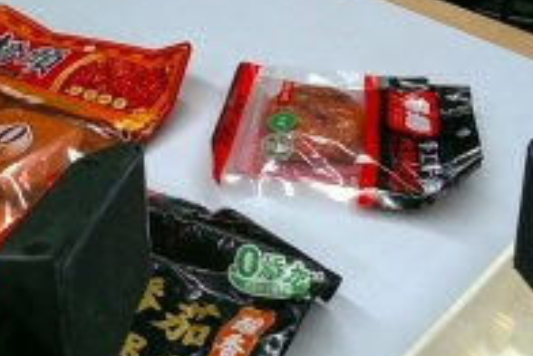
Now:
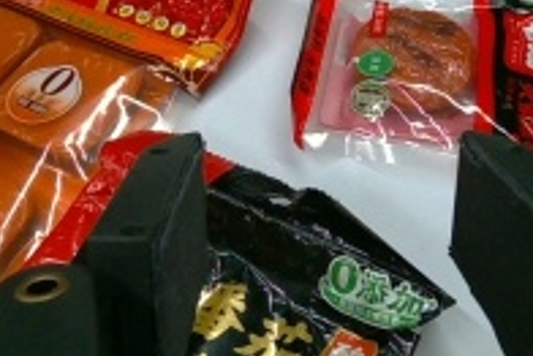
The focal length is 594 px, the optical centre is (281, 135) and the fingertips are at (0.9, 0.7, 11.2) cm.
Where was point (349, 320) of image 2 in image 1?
[252, 298]
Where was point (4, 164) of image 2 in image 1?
out of view
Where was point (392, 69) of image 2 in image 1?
[296, 125]
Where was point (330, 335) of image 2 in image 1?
[236, 311]
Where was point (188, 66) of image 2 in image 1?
[126, 128]
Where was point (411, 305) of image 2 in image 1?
[303, 278]
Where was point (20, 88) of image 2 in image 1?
out of view
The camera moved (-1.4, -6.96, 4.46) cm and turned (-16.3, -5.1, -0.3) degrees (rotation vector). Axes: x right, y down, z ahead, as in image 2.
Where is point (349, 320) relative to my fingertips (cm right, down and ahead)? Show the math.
Same point in image 1: (252, 298)
Lens distortion: small
With the camera's turn undone = (252, 298) rotated by (16.3, 5.1, 0.3) degrees = (305, 125)
Shift in y = 125 - 320 = -195 px
Pixels from centre = 125 - 135 = -10 px
Depth = (focal length * move down - pixels from centre * move ahead) / shift = (594 * (-6.96) - (-10) * 4.46) / (-195) = (-4134.24 - (-44.6)) / (-195) = -4089.64 / (-195) = 21.0 cm
Right of the camera = (x - centre x) * depth / focal length = (349 - 281) * 21.0 / 594 = 2.4 cm
Down from the camera = (y - centre y) * depth / focal length = (320 - 135) * 21.0 / 594 = 6.5 cm
Offset = (right, down, depth) - fingertips = (2.4, 6.5, 21.0) - (0.9, 0.7, 11.2) = (1.5, 5.8, 9.8) cm
If I closed now, would that point be between the fingertips? no
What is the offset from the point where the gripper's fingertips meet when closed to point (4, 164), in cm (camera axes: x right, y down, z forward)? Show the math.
Same point in image 1: out of view, so can't triangulate
Estimated depth ~ 25.8 cm
Right of the camera = (x - centre x) * depth / focal length = (4 - 281) * 25.8 / 594 = -12.0 cm
Down from the camera = (y - centre y) * depth / focal length = (164 - 135) * 25.8 / 594 = 1.3 cm
Offset = (right, down, depth) - fingertips = (-12.0, 1.3, 25.8) - (0.9, 0.7, 11.2) = (-12.9, 0.6, 14.6) cm
If I closed now, would that point be between the fingertips? no
